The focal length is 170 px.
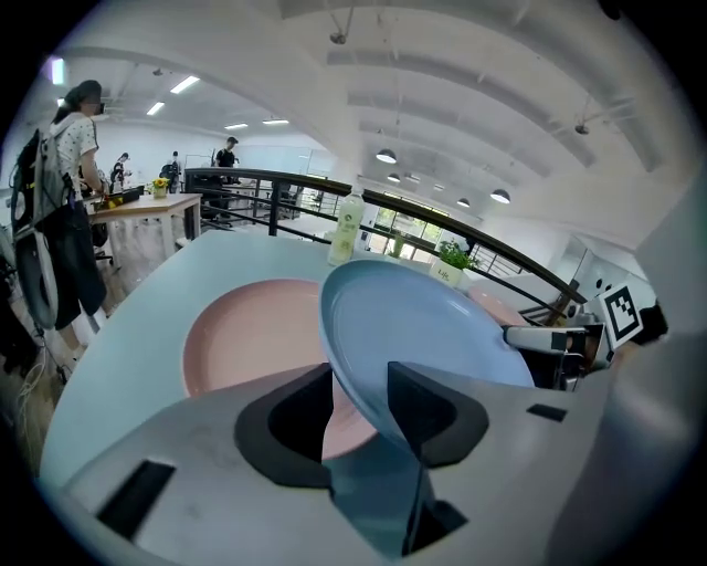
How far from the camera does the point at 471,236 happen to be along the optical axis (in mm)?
885

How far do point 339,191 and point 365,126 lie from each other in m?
5.164

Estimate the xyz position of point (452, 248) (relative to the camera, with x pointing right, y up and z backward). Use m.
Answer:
(0.345, 0.124, -0.556)

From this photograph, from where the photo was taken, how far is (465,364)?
0.151 meters

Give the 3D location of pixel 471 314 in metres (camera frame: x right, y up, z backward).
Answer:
(0.140, -0.040, -0.181)

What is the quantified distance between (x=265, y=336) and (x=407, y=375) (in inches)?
7.54

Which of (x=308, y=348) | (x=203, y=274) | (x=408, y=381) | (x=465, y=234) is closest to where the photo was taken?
(x=408, y=381)

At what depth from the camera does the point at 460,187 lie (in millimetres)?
5213

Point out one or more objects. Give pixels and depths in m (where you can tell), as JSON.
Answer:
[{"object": "table", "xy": [149, 332]}, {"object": "plate", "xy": [431, 326], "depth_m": 0.168}]

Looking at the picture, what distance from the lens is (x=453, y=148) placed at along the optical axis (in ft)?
12.021

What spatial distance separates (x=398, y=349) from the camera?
5.63 inches

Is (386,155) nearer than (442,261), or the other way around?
(442,261)

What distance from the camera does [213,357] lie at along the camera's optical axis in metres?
0.146

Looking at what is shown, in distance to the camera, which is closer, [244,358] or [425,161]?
[244,358]

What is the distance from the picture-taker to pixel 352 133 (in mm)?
4059

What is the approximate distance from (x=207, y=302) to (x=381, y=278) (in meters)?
0.272

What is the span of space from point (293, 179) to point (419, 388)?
132.5cm

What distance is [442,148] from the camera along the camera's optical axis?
388.6 centimetres
